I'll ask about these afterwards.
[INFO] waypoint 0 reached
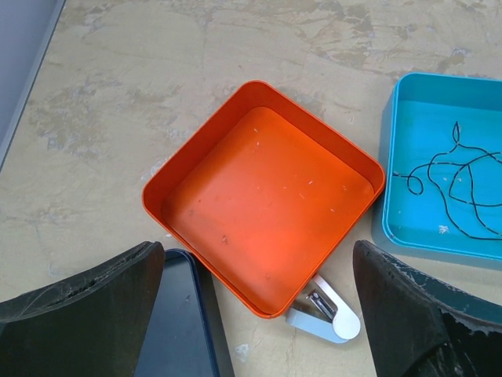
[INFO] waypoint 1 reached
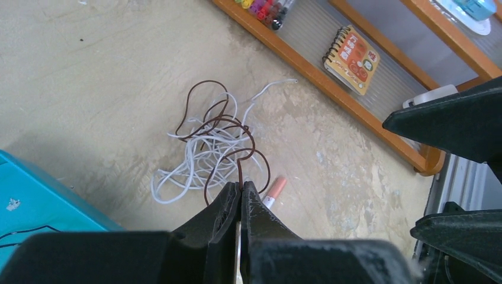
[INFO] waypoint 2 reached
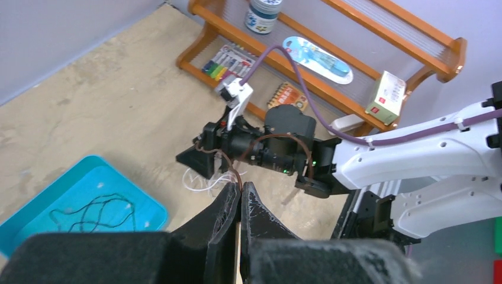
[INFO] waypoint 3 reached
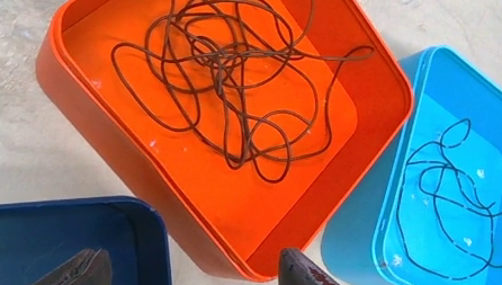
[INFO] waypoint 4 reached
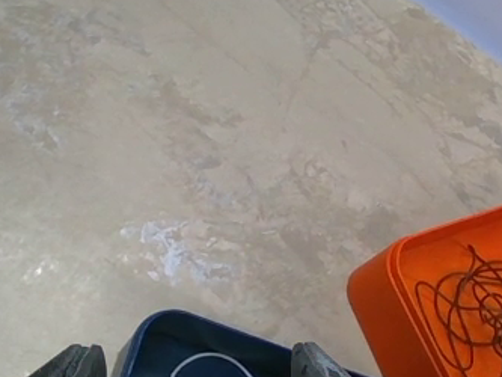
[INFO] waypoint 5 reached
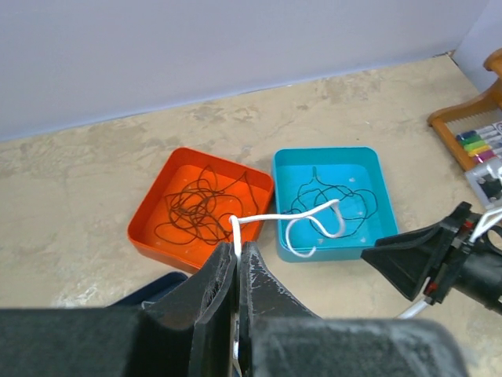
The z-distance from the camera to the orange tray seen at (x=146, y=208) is 21.7 inches.
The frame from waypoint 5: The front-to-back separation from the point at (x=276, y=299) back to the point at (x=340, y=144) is 22.9 inches.
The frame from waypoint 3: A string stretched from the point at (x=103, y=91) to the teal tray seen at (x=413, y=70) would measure 8.9 inches.
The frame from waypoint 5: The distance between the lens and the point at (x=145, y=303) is 18.7 inches.
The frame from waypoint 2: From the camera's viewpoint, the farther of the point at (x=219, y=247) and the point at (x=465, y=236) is the point at (x=465, y=236).
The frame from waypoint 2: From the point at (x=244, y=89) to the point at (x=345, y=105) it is 9.3 inches.
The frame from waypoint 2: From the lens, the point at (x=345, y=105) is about 20.2 inches away.
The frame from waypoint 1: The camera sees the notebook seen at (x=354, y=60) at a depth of 15.8 inches.
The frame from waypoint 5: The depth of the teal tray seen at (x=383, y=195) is 22.0 inches.
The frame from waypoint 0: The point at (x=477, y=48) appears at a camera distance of 15.9 inches.
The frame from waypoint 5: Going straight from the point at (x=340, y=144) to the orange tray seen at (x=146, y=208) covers 15.0 inches.
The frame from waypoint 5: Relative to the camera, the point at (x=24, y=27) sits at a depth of 19.8 inches.
